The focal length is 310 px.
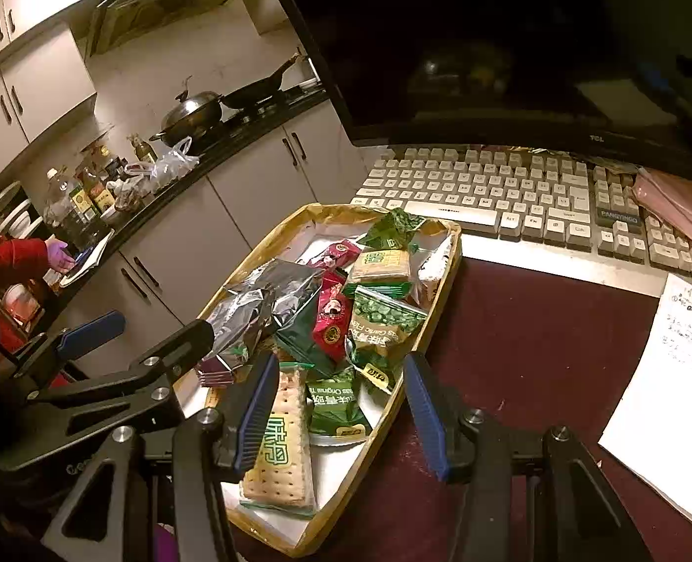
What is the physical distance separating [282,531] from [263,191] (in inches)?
42.52

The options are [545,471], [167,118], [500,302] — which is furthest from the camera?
[167,118]

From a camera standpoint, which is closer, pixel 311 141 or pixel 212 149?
pixel 212 149

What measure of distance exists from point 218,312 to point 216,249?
0.838 meters

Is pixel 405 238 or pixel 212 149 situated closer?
pixel 405 238

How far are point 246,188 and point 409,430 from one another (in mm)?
1012

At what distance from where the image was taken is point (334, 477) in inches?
6.84

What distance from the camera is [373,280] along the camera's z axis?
0.221 meters

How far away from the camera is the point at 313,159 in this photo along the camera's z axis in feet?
3.967

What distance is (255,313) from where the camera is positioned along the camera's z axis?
0.212 metres

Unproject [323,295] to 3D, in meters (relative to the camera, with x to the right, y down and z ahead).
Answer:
(-0.017, 0.011, 0.233)

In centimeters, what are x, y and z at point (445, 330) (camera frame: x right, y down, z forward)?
(8.0, 3.9, 23.4)

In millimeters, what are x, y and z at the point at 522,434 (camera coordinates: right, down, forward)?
(50, 44, 69)

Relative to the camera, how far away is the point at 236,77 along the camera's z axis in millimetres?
1276

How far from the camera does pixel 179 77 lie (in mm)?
1054

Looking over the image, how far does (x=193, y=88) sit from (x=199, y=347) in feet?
5.038

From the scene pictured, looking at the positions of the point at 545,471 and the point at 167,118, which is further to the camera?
the point at 167,118

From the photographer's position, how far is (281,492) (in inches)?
6.02

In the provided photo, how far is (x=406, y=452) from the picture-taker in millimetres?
175

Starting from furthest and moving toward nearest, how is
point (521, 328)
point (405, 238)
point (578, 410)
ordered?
point (405, 238), point (521, 328), point (578, 410)

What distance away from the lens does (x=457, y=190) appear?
31.5 cm

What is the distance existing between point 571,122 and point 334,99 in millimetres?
321

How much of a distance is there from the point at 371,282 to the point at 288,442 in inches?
4.89
